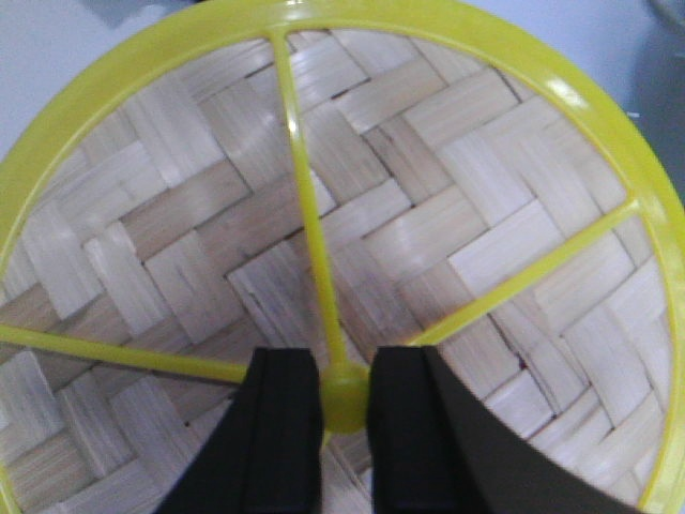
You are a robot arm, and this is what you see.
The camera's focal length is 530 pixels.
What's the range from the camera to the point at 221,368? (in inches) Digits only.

4.9

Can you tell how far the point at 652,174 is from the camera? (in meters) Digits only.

0.151

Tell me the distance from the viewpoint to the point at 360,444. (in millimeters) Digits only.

121

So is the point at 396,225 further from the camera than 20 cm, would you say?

No

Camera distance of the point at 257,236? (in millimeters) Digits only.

133

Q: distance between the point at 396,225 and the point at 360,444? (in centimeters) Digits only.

5.4

